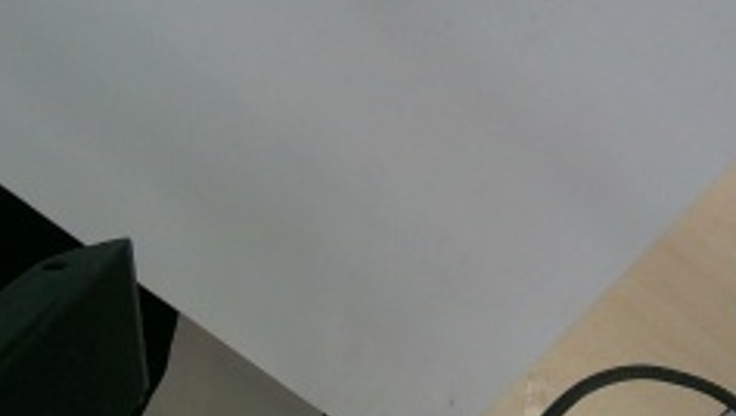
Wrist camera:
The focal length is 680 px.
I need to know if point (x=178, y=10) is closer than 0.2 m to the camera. no
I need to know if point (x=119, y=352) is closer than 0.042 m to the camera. no
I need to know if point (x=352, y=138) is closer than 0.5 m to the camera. yes
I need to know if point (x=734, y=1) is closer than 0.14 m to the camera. no
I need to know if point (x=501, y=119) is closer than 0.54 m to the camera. yes
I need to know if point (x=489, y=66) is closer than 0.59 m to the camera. yes
